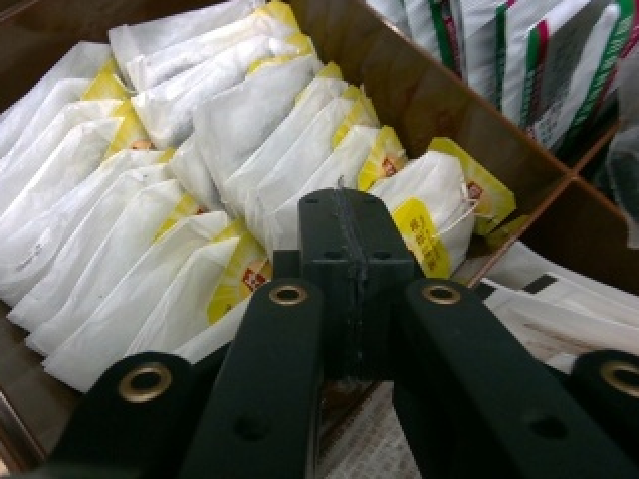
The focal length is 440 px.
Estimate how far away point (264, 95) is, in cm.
12.9
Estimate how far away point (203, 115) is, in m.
0.118
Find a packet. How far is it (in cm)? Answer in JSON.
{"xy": [13, 258], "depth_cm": 10.8}
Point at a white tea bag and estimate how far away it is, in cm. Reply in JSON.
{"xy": [95, 347], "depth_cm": 10.5}
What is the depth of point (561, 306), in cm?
9.6
